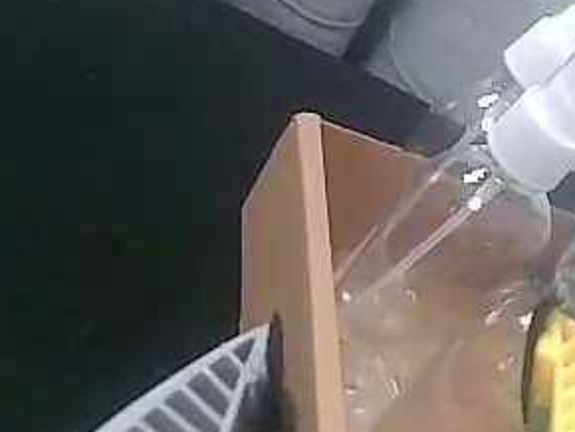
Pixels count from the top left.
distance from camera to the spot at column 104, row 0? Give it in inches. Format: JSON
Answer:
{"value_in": 15.2}
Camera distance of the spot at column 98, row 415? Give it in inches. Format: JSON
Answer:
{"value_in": 9.8}
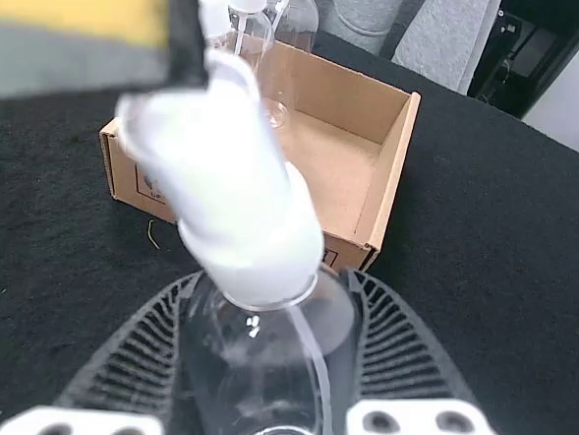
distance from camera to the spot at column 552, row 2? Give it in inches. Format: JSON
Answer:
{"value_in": 54.9}
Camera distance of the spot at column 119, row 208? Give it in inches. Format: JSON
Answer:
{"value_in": 10.4}
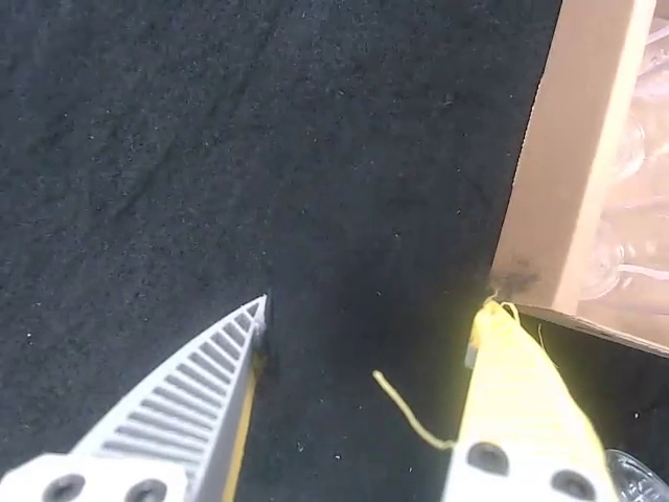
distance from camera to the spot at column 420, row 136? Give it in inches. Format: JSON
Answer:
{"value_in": 8.1}
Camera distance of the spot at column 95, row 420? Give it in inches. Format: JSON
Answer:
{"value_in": 7.1}
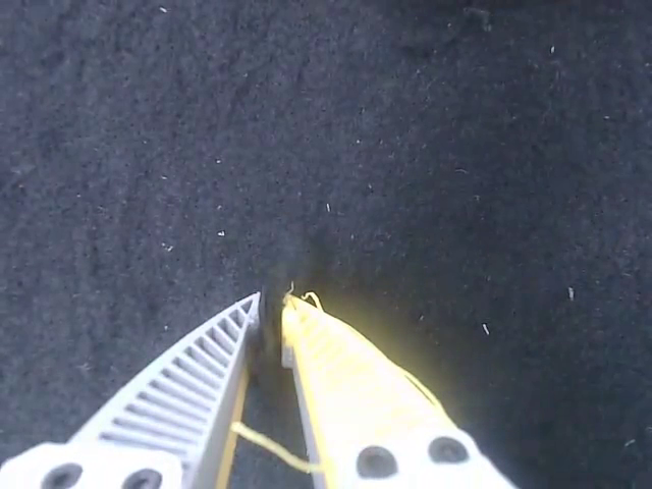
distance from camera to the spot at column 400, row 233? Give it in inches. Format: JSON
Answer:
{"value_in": 5.6}
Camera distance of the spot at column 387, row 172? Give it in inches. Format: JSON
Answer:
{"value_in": 5.7}
